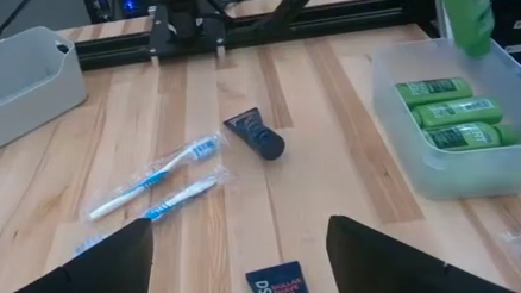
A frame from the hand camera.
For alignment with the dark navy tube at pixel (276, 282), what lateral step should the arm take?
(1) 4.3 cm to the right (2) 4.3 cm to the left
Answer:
(1)
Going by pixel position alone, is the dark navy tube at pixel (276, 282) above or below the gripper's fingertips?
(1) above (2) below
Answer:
(2)
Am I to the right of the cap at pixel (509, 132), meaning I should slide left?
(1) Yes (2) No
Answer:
(2)
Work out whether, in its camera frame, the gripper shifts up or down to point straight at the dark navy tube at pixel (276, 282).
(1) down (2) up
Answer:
(1)
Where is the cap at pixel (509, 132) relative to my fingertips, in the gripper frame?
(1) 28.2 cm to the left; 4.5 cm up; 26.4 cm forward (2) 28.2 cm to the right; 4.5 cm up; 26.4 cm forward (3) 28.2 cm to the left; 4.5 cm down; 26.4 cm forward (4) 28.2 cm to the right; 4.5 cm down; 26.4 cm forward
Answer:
(4)
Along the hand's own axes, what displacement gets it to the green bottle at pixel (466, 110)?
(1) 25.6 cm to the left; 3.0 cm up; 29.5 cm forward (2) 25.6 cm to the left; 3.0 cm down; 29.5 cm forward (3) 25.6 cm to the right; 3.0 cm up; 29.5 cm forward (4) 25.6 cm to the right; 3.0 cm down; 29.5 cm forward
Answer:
(4)
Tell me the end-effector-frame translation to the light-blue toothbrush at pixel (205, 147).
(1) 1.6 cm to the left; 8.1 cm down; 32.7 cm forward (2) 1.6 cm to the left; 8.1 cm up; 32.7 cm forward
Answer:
(1)
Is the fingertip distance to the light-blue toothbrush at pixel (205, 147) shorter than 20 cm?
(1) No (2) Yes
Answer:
(1)
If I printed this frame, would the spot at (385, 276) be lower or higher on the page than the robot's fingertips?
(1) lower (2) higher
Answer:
(1)
